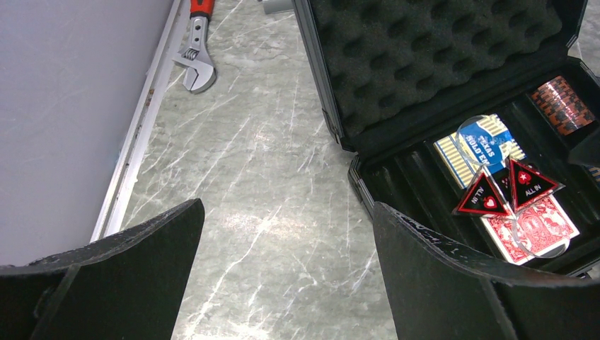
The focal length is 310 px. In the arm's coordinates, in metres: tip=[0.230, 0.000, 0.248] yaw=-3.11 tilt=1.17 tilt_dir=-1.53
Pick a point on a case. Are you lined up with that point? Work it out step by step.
Case: pixel (424, 64)
Going straight down, the gripper lands at: (296, 240)
Gap right in the picture ≈ 0.140 m
Gap up in the picture ≈ 0.184 m
Picture right, in the arm's axes = (cos(yaw), sin(yaw)) = (cos(-3.11), sin(-3.11)) = (-1.000, -0.032)
Picture up, in the arm's axes = (-sin(yaw), cos(yaw)) = (0.032, -1.000)
Move = gap right × picture right + gap up × picture up = 0.140 × (-1.000, -0.032) + 0.184 × (0.032, -1.000) = (-0.134, -0.188) m
Goal = tip + move = (0.230, 0.000) + (-0.134, -0.188) = (0.096, -0.188) m
Distance to move = √((-0.134)² + (-0.188)²) = 0.231 m
Lined up (within 0.02 m)? 0.231 ≥ 0.02, so no
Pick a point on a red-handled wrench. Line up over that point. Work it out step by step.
Red-handled wrench: pixel (197, 49)
Going straight down, the gripper lands at: (296, 240)
Gap right in the picture ≈ -0.150 m
Gap up in the picture ≈ 0.272 m
Picture right, in the arm's axes = (cos(yaw), sin(yaw)) = (cos(-3.11), sin(-3.11)) = (-1.000, -0.032)
Picture up, in the arm's axes = (-sin(yaw), cos(yaw)) = (0.032, -1.000)
Move = gap right × picture right + gap up × picture up = -0.150 × (-1.000, -0.032) + 0.272 × (0.032, -1.000) = (0.159, -0.267) m
Goal = tip + move = (0.230, 0.000) + (0.159, -0.267) = (0.389, -0.267) m
Distance to move = √(0.159² + (-0.267)²) = 0.311 m
Lined up before moving (within 0.02 m)? 0.311 ≥ 0.02, so no
